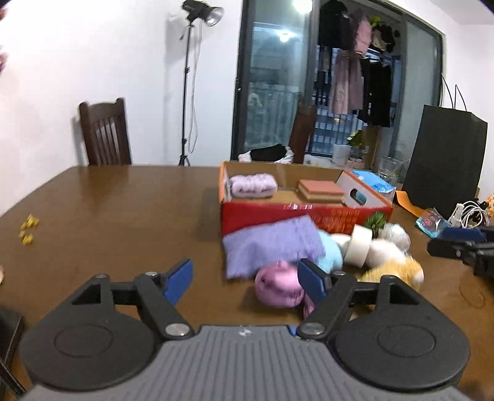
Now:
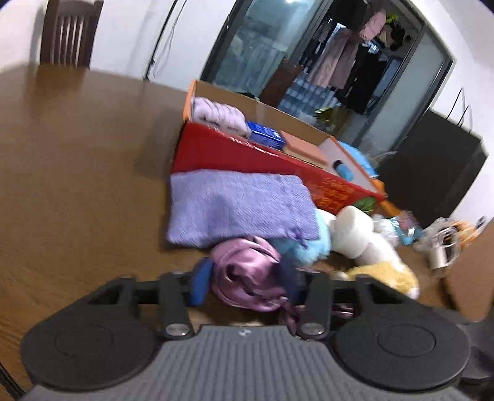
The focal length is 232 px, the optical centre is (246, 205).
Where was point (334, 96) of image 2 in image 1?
[358, 118]
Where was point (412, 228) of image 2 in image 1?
[437, 222]
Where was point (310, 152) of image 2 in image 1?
[328, 189]
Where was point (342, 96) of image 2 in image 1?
[365, 116]
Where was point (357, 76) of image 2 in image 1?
[371, 91]
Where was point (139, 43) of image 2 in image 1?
[167, 125]
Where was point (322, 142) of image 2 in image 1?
[338, 177]
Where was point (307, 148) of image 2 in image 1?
[325, 188]
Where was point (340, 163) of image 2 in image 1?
[355, 190]
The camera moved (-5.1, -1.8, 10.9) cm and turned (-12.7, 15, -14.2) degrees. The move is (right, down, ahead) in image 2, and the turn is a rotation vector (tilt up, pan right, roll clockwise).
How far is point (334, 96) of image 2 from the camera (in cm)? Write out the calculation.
Match in image 1: (358, 118)
Lens distortion: too large to triangulate
Depth by eye: about 306.5 cm
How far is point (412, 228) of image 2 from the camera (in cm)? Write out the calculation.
Match in image 1: (437, 222)
Lens distortion: too large to triangulate
Depth by eye: about 43.9 cm
